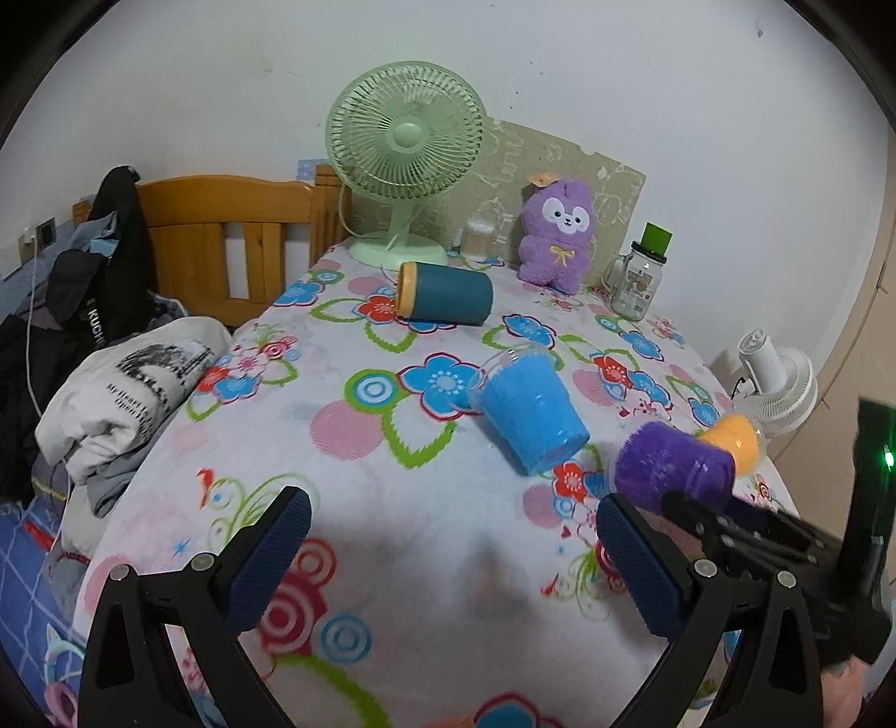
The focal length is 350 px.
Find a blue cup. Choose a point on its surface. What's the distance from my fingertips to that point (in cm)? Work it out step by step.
Where the fingertips would meet: at (450, 480), depth: about 13.1 cm
Blue cup: at (530, 412), depth: about 23.2 cm
Ahead = object depth - fingertip depth = 23.2 - 13.1 = 10.1 cm
Right of the fingertips: about 5.5 cm
Down from the fingertips: about -2.0 cm
Total distance = sqrt(ahead^2 + right^2 + down^2) = sqrt(10.1^2 + 5.5^2 + (-2.0)^2) = 11.7 cm
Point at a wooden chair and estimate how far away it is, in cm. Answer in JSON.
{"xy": [224, 236], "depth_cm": 59.6}
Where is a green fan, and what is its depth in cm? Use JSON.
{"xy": [404, 152], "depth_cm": 36.1}
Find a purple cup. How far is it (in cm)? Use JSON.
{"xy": [672, 471], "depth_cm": 18.1}
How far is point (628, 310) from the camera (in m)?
0.562
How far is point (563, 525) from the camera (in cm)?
22.0
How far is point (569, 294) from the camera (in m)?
0.590
